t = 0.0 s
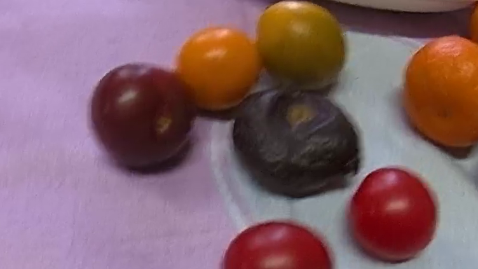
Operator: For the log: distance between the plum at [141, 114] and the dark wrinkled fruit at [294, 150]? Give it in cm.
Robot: Approximately 5.2 cm
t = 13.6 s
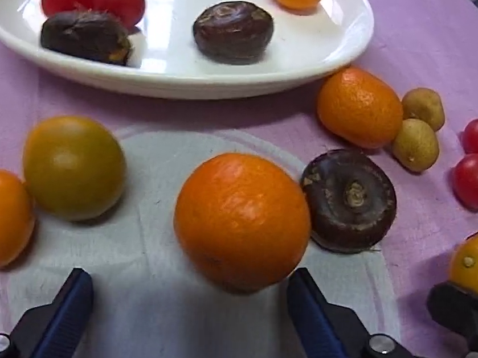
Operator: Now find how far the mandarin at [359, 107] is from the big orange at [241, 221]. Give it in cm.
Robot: Approximately 8.6 cm
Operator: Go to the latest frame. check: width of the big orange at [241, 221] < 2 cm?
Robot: Nope
